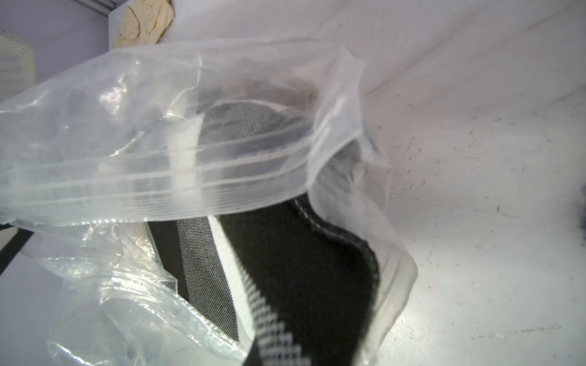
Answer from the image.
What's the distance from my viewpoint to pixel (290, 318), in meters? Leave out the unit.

0.042

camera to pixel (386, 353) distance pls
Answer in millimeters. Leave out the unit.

207

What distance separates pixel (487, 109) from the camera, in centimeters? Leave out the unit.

16.2

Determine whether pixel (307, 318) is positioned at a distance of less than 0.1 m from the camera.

yes

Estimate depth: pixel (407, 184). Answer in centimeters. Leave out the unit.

19.2

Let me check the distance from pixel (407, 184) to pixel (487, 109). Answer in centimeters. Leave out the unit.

7.9

